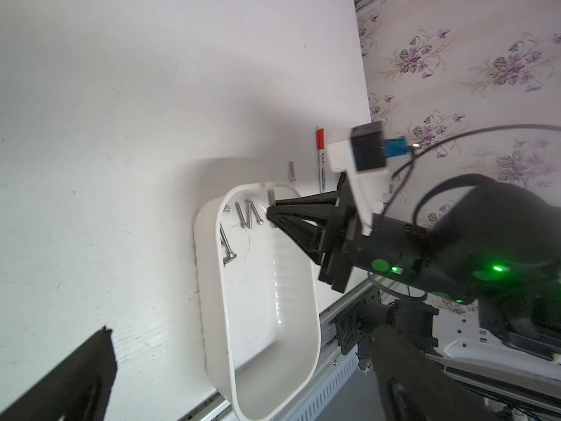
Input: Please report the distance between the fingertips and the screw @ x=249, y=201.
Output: 294 millimetres
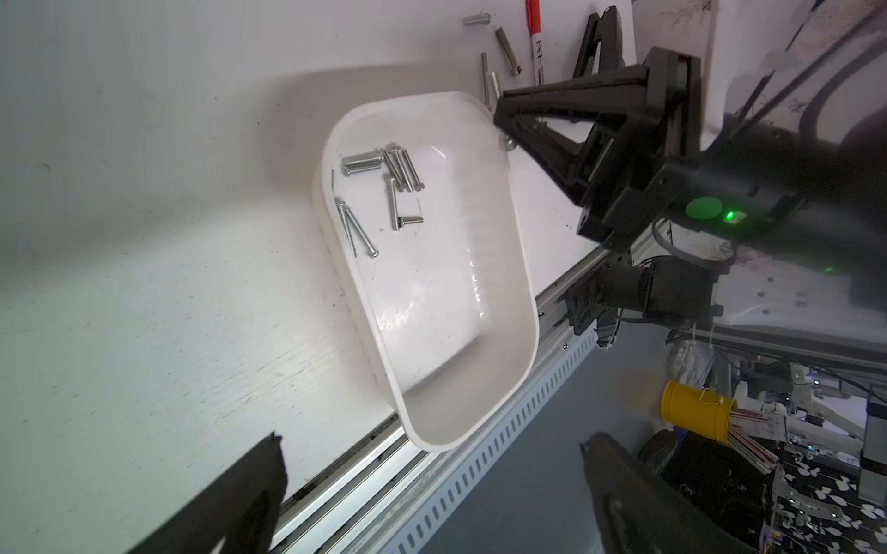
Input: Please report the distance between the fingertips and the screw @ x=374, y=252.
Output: 183 millimetres
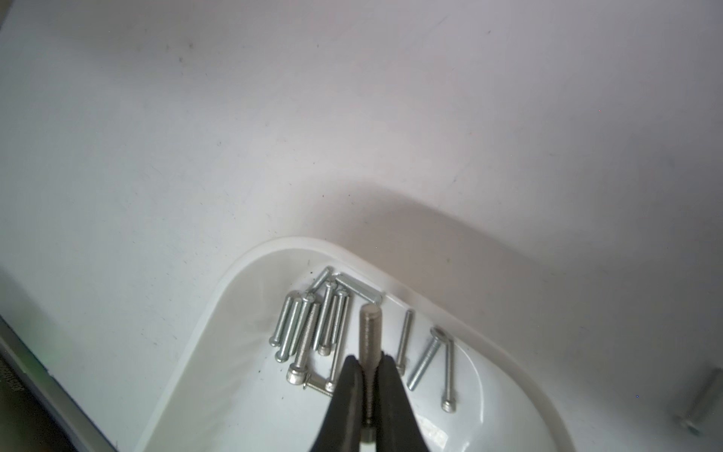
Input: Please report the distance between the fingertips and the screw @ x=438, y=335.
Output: 73 millimetres
